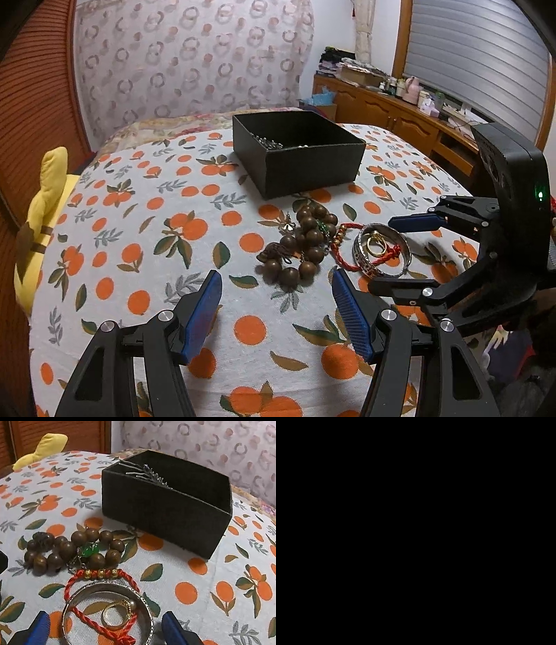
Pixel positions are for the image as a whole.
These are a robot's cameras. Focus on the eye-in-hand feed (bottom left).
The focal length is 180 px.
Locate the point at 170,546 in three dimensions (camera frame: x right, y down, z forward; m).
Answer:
(0.033, 0.013, 0.182)

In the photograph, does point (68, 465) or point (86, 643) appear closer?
point (86, 643)

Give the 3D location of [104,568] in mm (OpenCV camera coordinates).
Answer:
(-28, 29, 146)

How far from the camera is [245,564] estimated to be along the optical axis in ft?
0.597

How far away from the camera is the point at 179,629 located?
0.092 meters

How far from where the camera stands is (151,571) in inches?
6.09

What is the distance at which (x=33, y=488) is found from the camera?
0.836ft

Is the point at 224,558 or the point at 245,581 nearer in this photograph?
the point at 245,581

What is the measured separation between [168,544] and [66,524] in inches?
4.44

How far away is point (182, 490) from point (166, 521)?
0.117 m

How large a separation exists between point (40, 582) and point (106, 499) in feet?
0.357

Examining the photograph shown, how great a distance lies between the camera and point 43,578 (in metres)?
0.132

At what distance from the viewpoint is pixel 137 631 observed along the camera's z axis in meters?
0.111

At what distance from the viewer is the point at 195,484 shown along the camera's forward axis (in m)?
0.255

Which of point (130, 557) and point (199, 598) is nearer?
point (199, 598)

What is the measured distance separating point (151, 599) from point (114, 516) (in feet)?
0.341

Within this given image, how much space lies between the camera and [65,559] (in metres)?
0.137

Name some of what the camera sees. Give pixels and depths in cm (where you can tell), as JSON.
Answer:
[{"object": "orange-print cloth", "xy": [238, 605], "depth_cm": 13.9}, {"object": "silver cuff bangle", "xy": [75, 597]}, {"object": "red cord bracelet", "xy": [101, 574]}, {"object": "gold ring", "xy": [116, 618]}]
